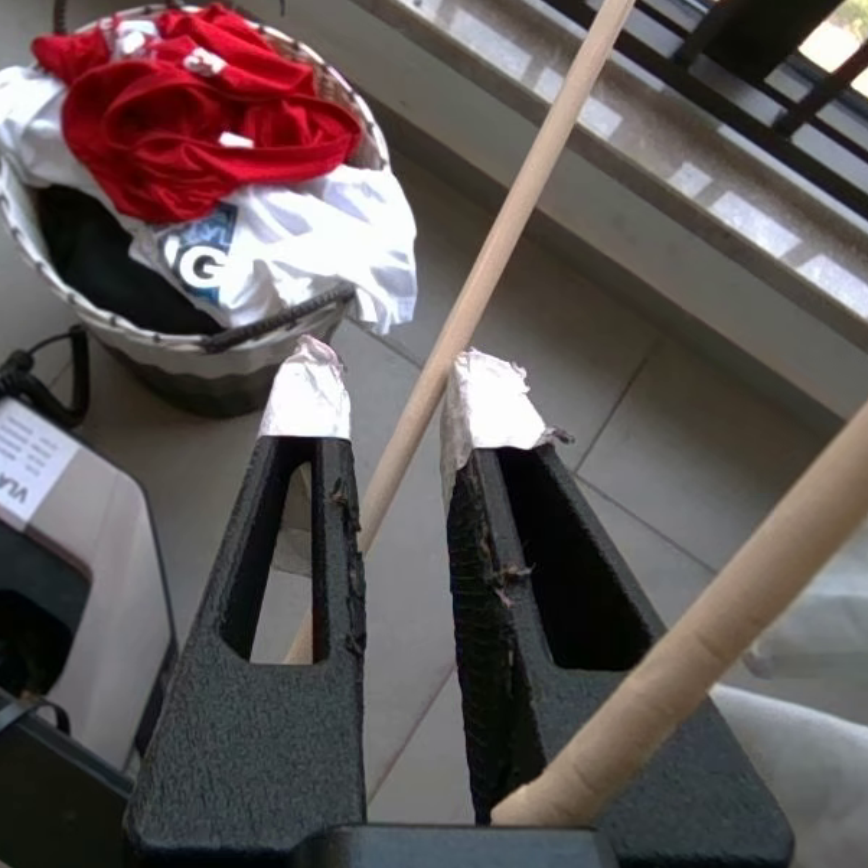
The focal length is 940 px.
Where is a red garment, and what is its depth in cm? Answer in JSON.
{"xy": [149, 114], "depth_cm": 80.9}
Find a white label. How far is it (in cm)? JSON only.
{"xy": [7, 457], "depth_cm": 89.6}
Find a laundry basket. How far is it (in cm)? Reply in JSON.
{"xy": [214, 381], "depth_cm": 98.0}
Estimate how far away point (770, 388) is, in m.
1.20
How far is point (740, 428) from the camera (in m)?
1.22
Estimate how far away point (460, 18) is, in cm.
100.5
